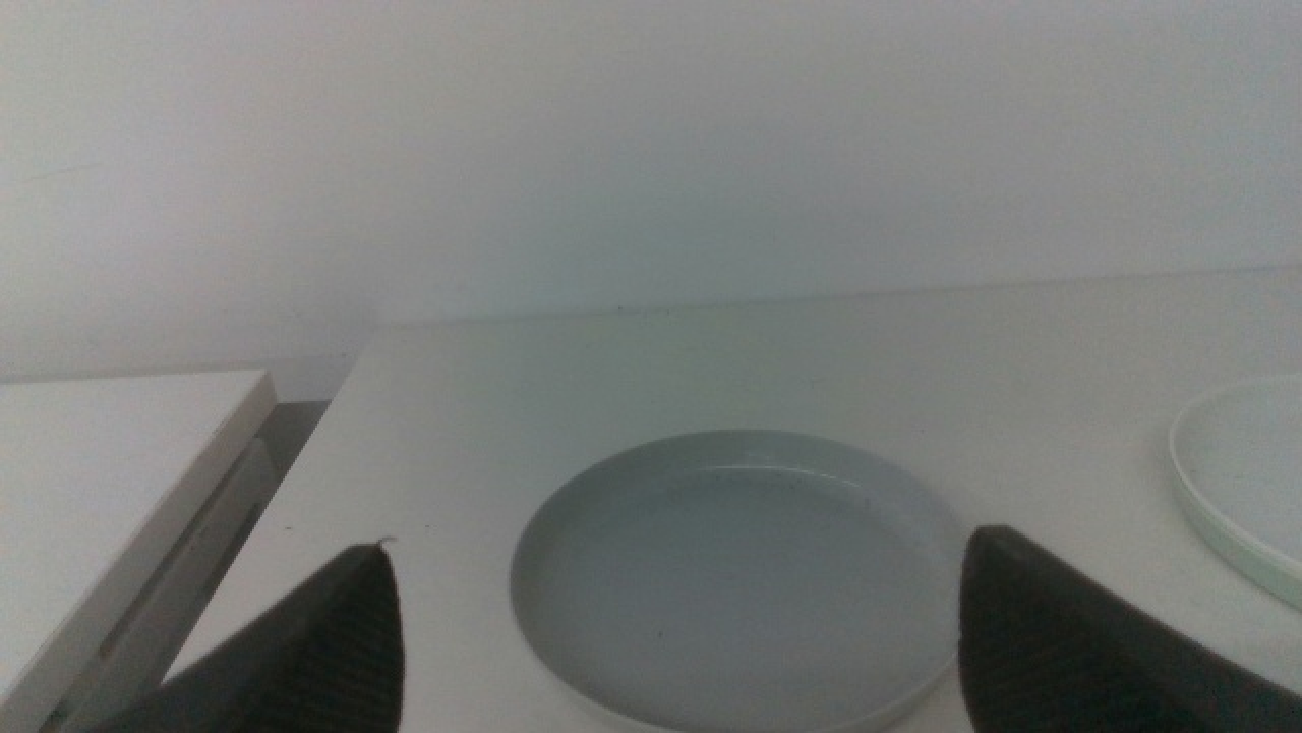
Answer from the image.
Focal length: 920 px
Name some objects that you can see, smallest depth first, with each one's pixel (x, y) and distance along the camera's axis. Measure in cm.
- white round plate: [711, 581], 37.4 cm
- white round plate: [1235, 450], 43.2 cm

